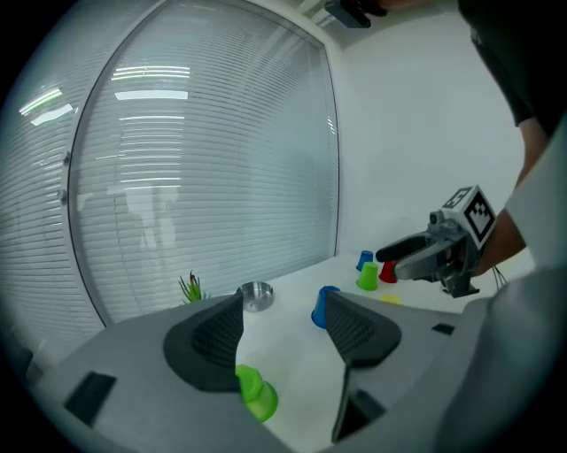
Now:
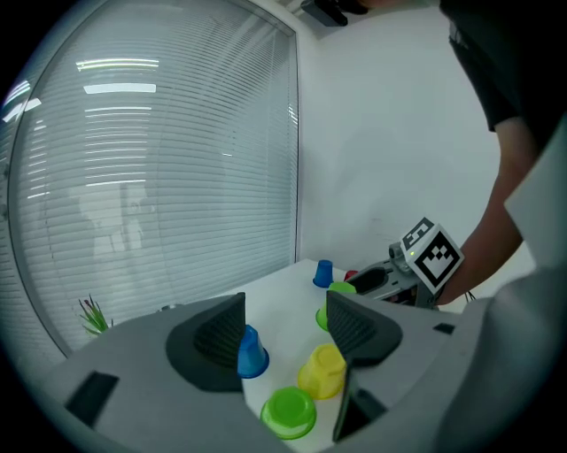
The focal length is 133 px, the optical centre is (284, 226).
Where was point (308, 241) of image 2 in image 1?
[347, 237]
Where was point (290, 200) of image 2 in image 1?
[331, 201]
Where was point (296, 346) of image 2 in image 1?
hidden
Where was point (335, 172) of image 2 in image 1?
[371, 177]
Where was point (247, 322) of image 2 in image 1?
[313, 295]
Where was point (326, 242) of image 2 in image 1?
[363, 238]
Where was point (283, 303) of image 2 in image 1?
[336, 282]
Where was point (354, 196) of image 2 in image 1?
[388, 198]
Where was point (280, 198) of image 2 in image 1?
[324, 199]
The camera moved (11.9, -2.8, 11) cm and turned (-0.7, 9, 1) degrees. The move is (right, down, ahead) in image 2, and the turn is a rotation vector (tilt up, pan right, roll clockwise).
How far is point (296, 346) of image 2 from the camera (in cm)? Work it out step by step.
In image 1: hidden, so can't triangulate
Depth by eye ~ 21.1 cm
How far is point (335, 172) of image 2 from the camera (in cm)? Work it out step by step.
In image 1: (371, 177)
Lens distortion: too large to triangulate
Depth by eye ~ 52.4 cm
